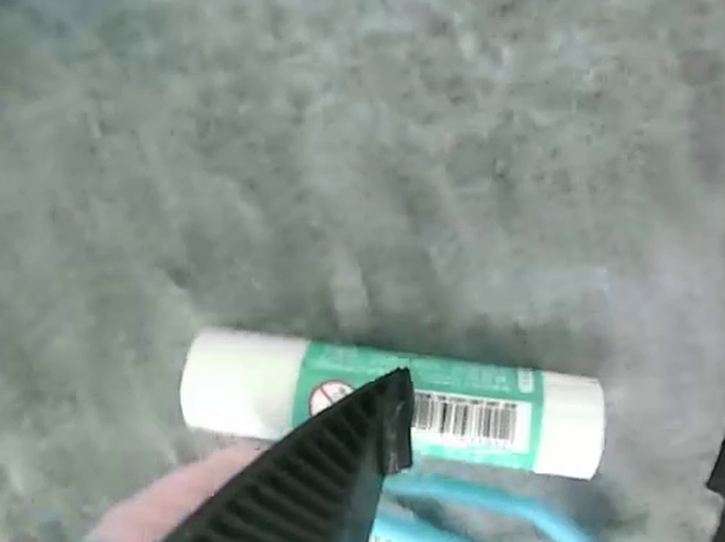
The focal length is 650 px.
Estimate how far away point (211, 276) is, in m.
0.13
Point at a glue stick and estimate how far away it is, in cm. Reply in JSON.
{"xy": [250, 383], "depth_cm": 12.7}
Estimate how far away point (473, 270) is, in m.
0.13
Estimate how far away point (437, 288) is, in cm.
12.9
